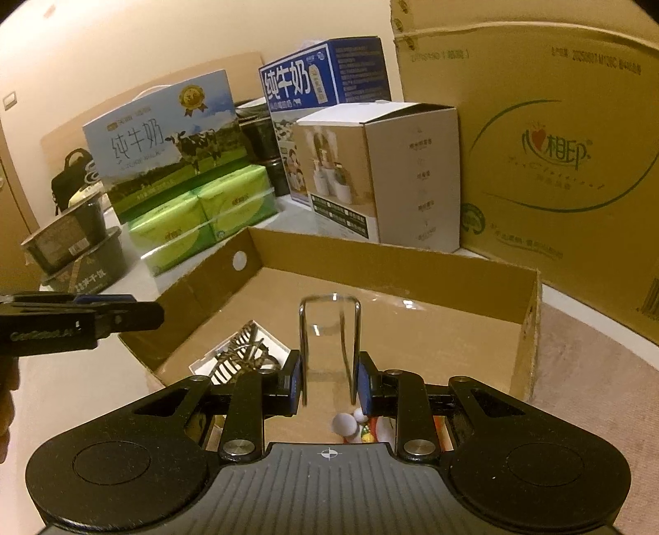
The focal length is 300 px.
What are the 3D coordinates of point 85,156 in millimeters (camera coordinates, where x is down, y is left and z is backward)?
(-628, 1188, -1053)

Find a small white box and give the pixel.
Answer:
(243,350)

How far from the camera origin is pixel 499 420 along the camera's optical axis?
0.061 meters

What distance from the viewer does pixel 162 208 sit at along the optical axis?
0.465 meters

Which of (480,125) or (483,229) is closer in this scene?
(480,125)

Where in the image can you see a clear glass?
(329, 329)

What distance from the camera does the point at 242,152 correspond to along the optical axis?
1.742 ft

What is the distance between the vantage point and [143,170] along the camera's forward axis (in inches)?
17.31

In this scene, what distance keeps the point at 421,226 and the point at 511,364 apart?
6.68 inches

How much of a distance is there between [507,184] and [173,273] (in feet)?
1.630

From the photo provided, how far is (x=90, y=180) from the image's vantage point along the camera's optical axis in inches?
33.89

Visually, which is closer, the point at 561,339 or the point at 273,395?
the point at 273,395

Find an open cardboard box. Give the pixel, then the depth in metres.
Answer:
(391, 263), 0.297 metres

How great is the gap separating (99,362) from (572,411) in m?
0.528

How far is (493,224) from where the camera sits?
0.318 meters

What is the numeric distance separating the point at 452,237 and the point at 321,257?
0.533 feet

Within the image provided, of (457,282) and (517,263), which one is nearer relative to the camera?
(457,282)

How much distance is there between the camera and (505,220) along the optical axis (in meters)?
0.301

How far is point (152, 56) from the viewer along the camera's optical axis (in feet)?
3.564

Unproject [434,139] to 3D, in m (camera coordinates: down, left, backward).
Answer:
(-0.146, -0.106, -0.273)
